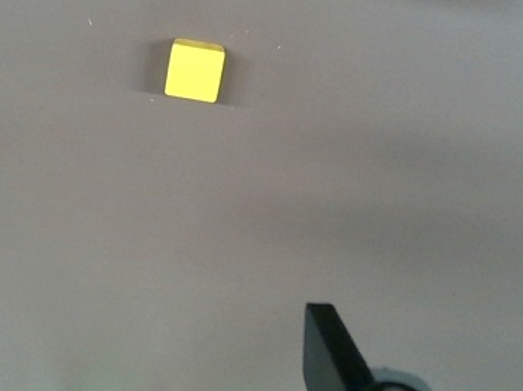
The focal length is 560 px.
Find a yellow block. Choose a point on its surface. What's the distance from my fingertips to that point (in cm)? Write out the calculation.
Where the fingertips would meet: at (145, 316), depth ≈ 16.4 cm
Yellow block: at (197, 61), depth ≈ 52.2 cm
Forward = object depth − fingertip depth = 52.2 − 16.4 = 35.8 cm
Right of the fingertips ≈ 2.4 cm
Down from the fingertips ≈ -10.8 cm
Straight-line distance = √(forward² + right² + down²) = √(35.8² + 2.4² + (-10.8)²) = 37.5 cm
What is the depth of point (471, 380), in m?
0.656
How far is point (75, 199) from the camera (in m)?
0.617
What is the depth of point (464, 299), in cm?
62.9
